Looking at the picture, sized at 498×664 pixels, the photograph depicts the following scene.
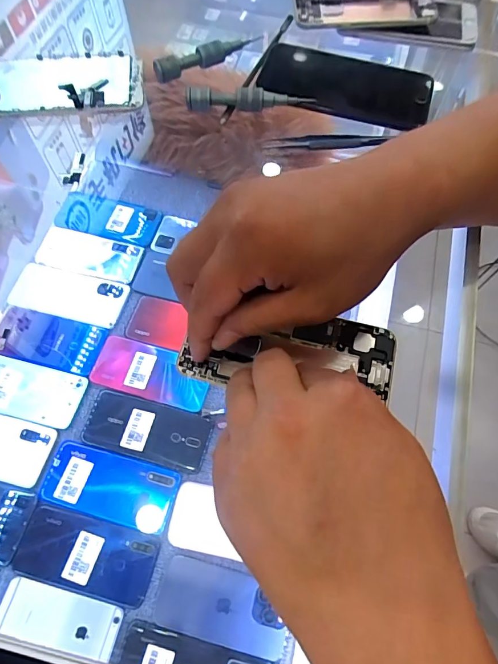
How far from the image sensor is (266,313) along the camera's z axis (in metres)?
0.215

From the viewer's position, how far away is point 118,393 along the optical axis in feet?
1.732

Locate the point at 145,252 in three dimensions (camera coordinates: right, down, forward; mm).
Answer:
(-160, -121, 628)

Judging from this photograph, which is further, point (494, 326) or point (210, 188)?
point (494, 326)

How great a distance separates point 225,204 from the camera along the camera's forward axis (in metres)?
0.201

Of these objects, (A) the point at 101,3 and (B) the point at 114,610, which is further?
(A) the point at 101,3

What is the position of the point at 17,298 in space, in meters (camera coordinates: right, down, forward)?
(-0.331, -0.045, 0.578)

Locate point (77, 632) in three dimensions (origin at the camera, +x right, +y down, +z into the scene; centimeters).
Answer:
(-18.4, 32.4, 40.6)

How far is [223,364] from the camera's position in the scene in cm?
26.2

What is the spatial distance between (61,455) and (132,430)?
91 mm

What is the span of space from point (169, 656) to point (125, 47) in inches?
89.08

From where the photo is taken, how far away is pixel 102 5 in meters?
1.821

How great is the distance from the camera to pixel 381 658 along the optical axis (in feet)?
0.392

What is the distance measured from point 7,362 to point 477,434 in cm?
119.2

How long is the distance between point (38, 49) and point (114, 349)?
1645 millimetres

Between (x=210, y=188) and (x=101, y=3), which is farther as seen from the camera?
(x=101, y=3)

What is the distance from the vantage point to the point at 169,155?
0.638m

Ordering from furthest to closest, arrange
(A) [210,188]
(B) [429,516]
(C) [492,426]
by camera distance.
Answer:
(C) [492,426] > (A) [210,188] > (B) [429,516]

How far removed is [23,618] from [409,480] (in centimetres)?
48.0

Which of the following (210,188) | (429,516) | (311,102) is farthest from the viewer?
(210,188)

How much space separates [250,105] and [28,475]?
0.478 meters

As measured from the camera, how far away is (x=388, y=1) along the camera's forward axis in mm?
415

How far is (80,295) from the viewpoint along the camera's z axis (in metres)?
0.593
